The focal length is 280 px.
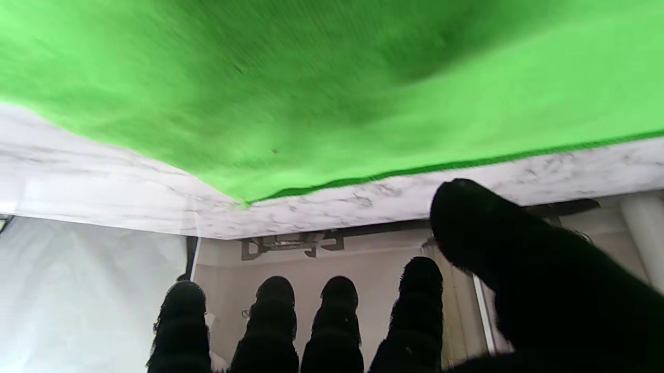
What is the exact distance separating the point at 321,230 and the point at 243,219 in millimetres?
209

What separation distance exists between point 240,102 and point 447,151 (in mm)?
139

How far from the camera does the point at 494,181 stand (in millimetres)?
292

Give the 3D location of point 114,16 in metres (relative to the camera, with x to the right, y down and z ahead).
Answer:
(-0.054, -0.045, 0.072)

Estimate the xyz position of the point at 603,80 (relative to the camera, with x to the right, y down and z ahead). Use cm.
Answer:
(12.0, -4.8, 11.9)

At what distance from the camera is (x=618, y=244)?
452mm

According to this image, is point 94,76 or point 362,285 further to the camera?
point 362,285

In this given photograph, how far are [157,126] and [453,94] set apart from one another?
131 mm

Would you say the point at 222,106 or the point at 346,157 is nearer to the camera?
the point at 222,106

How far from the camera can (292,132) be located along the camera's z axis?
145 millimetres

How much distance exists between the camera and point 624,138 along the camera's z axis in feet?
0.631

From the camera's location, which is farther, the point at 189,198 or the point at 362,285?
the point at 362,285

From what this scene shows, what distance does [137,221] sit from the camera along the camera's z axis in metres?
0.334

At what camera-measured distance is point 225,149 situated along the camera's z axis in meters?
0.159

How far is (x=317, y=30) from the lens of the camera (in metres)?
0.082

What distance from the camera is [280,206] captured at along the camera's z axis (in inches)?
12.70

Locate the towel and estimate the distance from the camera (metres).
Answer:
(332, 87), 0.110 metres

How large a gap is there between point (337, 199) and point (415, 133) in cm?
16.3
